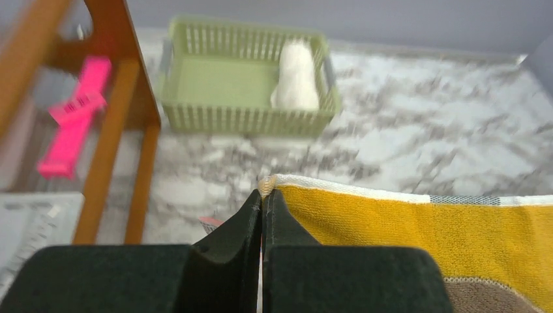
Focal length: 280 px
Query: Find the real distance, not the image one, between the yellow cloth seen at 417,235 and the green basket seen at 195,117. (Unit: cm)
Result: 37
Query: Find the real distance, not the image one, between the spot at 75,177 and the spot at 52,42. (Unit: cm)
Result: 14
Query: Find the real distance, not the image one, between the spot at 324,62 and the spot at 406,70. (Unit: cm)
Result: 27
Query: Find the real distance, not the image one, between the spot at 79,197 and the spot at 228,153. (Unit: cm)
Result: 25
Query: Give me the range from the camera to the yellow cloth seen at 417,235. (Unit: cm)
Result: 17
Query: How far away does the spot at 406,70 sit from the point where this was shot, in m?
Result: 0.69
